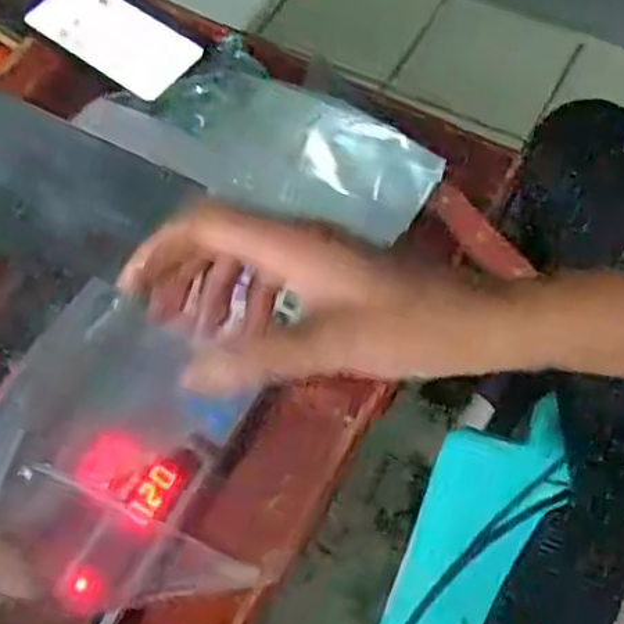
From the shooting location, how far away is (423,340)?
0.334 meters

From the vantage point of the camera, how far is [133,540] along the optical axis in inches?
21.53

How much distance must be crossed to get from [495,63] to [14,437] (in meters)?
0.808

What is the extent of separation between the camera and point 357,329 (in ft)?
1.074

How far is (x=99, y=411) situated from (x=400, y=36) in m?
0.742

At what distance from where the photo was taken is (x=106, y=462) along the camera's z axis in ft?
1.803

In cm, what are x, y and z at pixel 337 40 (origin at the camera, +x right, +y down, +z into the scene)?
(3.5, -35.6, 114.6)

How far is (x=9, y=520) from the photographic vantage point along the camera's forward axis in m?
0.524

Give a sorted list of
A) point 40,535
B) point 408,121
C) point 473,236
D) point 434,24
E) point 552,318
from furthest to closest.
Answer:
point 434,24, point 408,121, point 473,236, point 40,535, point 552,318

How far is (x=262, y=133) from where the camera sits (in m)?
0.701

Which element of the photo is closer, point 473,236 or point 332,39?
point 473,236

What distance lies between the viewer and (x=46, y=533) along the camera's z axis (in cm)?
53.1

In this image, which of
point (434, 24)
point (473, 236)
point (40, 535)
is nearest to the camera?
point (40, 535)

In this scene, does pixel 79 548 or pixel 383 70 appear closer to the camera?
pixel 79 548

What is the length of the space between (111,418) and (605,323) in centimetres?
32.2

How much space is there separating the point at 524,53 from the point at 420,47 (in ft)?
0.440

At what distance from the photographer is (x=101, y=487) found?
0.547 m

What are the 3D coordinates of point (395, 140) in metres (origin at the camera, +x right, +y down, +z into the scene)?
(0.064, -0.130, 0.660)

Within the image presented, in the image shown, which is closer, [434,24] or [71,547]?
[71,547]

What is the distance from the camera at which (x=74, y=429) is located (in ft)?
1.789

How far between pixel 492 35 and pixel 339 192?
1.682ft

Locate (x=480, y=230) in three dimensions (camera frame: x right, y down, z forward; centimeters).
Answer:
(12.8, -6.2, 65.5)
